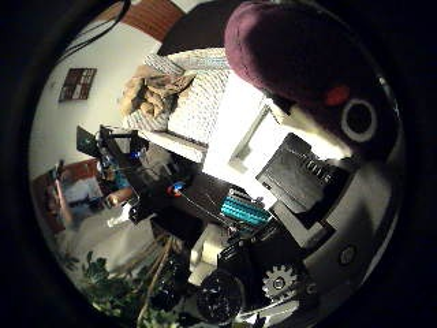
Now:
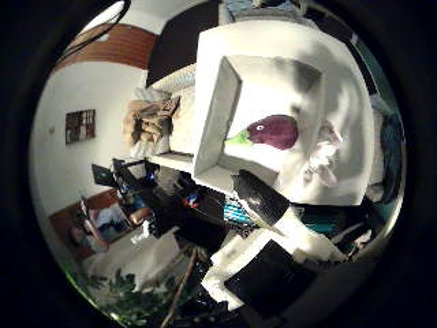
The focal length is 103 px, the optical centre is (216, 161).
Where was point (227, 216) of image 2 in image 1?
[224, 212]
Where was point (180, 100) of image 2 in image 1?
[194, 80]
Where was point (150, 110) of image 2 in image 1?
[160, 79]
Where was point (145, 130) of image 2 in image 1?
[147, 100]
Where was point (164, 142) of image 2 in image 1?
[163, 120]
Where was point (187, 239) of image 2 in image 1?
[164, 228]
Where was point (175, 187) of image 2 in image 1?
[162, 171]
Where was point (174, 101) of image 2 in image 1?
[186, 79]
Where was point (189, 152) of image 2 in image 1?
[188, 136]
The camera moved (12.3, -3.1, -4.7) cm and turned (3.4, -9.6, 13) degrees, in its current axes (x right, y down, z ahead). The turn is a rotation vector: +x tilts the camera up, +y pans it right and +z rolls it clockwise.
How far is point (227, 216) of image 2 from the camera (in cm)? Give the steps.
In image 1: (224, 212)
Lens distortion: small
Without the rotation = (224, 212) rotated by (-3.4, 9.6, -13) degrees = (255, 217)
Shift in x = 255 - 227 = 28 px
Pixels from centre = 255 - 216 = 39 px
Depth = (focal length * move right - pixels from centre * move ahead) / shift = (103 * 12.3 - 39 * (-4.7)) / 28 = (1266.9 - (-183.3)) / 28 = 1450.2 / 28 = 51.8 cm
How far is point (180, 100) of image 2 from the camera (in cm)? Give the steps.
In image 1: (194, 80)
Lens distortion: too large to triangulate
Depth ≈ 82.8 cm
